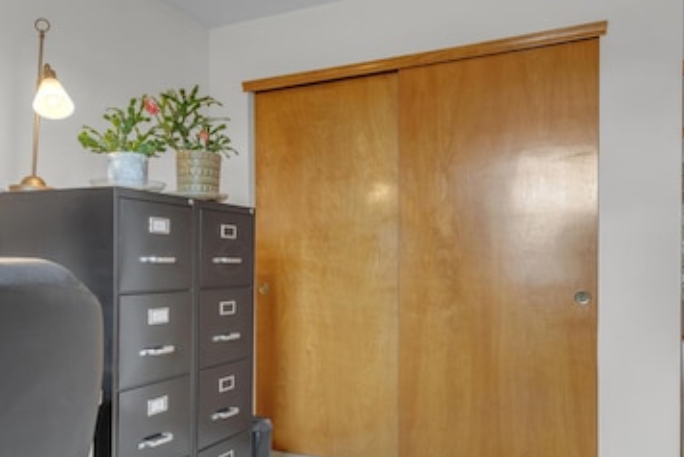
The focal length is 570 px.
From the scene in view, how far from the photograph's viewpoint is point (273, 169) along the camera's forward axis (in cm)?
326

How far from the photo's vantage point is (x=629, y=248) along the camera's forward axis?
7.96 feet

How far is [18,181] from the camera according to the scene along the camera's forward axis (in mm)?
2311

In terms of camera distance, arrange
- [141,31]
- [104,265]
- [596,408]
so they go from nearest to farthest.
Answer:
[104,265] < [596,408] < [141,31]

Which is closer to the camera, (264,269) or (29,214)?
(29,214)

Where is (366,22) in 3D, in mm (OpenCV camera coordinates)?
(125, -1087, 3061)

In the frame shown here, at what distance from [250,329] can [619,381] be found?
1.61m

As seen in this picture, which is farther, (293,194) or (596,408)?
(293,194)

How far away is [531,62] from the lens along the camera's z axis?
8.65 ft

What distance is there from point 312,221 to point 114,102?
1163mm

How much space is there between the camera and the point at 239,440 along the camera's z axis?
2.30 m

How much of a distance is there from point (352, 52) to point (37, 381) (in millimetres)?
2721

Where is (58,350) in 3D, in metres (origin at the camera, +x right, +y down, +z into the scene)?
(-0.33, 0.14, 0.65)

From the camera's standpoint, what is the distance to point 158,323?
1.91 m

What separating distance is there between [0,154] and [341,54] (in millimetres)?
1724

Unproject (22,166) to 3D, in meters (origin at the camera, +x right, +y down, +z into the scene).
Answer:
(-1.32, -0.25, 2.33)

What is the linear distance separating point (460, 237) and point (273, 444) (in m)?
1.61

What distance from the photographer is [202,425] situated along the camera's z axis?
210 centimetres

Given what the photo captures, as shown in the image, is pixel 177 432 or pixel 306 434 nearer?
pixel 177 432

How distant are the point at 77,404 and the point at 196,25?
121 inches

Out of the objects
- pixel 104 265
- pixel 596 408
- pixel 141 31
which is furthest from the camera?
pixel 141 31

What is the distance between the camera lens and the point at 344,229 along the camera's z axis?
10.1ft

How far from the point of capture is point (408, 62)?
290 cm
